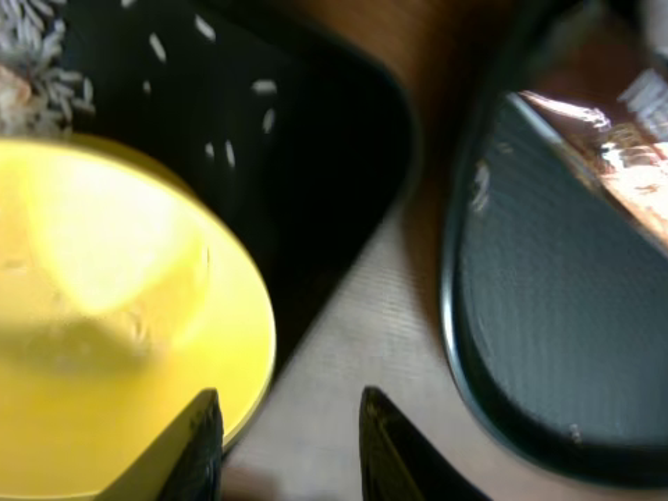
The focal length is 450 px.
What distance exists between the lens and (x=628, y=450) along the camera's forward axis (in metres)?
0.268

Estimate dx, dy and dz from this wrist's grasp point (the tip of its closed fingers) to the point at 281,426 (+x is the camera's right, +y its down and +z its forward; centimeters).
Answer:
(-1.6, 5.2, 12.4)

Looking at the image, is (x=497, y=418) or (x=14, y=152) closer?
(x=14, y=152)

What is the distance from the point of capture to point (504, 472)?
0.272 meters

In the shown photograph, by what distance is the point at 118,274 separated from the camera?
0.153m

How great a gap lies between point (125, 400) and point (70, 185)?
83 millimetres

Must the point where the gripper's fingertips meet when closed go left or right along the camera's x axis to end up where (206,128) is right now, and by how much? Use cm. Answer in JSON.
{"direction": "left", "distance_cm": 3.1}

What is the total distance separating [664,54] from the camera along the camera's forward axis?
0.138m

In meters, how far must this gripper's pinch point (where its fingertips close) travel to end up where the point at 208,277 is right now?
0.076

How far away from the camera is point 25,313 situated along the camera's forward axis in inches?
5.99

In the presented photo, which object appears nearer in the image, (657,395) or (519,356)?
(519,356)

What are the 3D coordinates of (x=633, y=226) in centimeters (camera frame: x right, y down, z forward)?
(11.2, -0.9, 18.0)

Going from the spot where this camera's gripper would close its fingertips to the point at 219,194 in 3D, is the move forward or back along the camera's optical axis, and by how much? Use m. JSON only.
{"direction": "forward", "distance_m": 0.057}

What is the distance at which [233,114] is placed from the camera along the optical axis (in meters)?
0.140

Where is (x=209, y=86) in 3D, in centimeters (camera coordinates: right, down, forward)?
(-3.8, -5.0, 13.4)

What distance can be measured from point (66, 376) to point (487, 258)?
0.170 metres

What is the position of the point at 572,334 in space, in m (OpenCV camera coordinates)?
(0.110, 0.039, 0.218)

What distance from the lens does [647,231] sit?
178 millimetres

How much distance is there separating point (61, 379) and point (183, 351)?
0.156 feet

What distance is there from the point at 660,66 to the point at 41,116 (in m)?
0.184

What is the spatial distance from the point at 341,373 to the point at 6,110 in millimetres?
163

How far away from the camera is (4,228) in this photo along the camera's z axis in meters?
0.137

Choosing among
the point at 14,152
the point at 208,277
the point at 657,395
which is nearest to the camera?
the point at 14,152

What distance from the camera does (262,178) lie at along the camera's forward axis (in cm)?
15.1

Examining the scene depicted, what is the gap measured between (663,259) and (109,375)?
0.232m

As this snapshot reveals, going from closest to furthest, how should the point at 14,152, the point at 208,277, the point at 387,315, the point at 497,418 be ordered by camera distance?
the point at 14,152 < the point at 208,277 < the point at 387,315 < the point at 497,418

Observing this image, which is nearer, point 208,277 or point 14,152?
point 14,152
